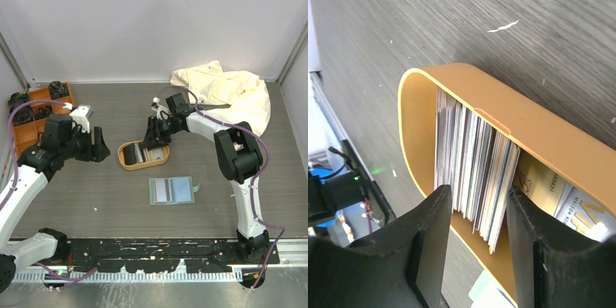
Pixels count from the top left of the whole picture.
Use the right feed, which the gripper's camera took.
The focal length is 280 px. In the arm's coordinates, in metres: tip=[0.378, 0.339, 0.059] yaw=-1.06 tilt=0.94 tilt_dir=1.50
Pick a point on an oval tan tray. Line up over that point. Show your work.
Oval tan tray: pixel (573, 154)
Where the gripper would land: (499, 181)
Gap right in the picture: about 0.045 m
Gap up in the picture: about 0.031 m
Picture right, in the arm's axes = (cos(yaw), sin(yaw)) = (cos(-1.06), sin(-1.06)) = (0.489, -0.872)
Picture up, in the arm's axes = (-sin(yaw), cos(yaw)) = (0.872, 0.489)
Move = gap right * picture right + gap up * picture up = 0.045 * (0.489, -0.872) + 0.031 * (0.872, 0.489) = (0.049, -0.024) m
Goal = tip + move = (0.378, 0.339) + (0.049, -0.024) = (0.427, 0.315) m
Length of the move = sqrt(0.049^2 + (-0.024)^2) = 0.055 m
Already lined up (within 0.02 m)? 0.055 >= 0.02, so no
